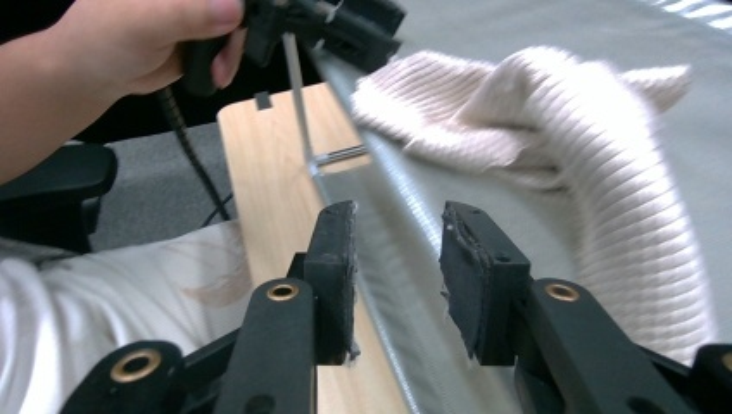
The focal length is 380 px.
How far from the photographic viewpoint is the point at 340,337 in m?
0.076

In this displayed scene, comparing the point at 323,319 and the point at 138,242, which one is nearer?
the point at 323,319

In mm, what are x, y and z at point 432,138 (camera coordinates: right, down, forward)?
(29, -29, 161)

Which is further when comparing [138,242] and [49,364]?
[138,242]

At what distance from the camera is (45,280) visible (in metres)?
0.360

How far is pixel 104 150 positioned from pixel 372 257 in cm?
35.0

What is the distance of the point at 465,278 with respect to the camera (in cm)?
8.5

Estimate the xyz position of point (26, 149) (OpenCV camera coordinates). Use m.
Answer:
(-0.253, -0.043, 0.278)

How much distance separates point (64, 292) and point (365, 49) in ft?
1.156

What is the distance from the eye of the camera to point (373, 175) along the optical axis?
42.2 centimetres

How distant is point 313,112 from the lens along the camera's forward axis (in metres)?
0.513

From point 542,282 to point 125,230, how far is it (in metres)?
1.379

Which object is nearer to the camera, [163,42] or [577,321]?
[577,321]

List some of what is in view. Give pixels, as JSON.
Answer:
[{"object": "cloth", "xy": [560, 130]}]

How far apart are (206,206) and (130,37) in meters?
1.128

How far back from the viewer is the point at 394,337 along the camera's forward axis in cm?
29.6

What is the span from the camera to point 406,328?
30.0 centimetres

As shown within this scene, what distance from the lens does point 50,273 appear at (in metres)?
0.376
